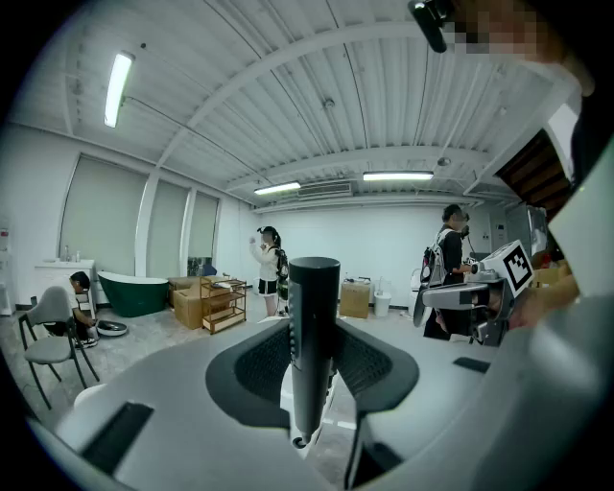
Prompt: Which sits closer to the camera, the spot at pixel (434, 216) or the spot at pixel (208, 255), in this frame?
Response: The spot at pixel (434, 216)

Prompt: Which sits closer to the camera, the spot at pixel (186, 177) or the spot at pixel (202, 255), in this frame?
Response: The spot at pixel (186, 177)

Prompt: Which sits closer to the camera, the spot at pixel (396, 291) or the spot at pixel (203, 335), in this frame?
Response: The spot at pixel (203, 335)

